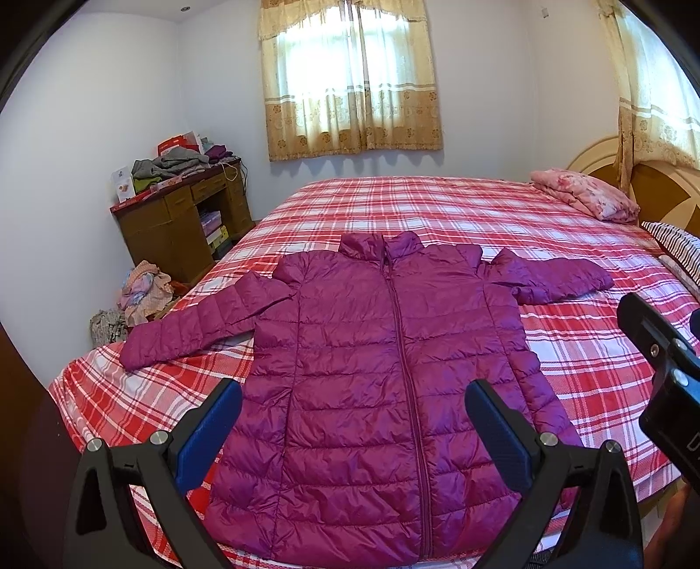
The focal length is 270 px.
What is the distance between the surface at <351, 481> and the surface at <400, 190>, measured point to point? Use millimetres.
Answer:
1200 millimetres.
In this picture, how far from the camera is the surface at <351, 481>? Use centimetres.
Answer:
25.2 centimetres.
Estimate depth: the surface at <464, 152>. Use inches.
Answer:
82.2 inches.
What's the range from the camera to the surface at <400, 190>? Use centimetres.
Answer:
118.2 centimetres.
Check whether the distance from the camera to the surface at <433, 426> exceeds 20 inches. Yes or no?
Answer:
No.
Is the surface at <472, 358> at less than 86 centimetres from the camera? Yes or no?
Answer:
Yes.
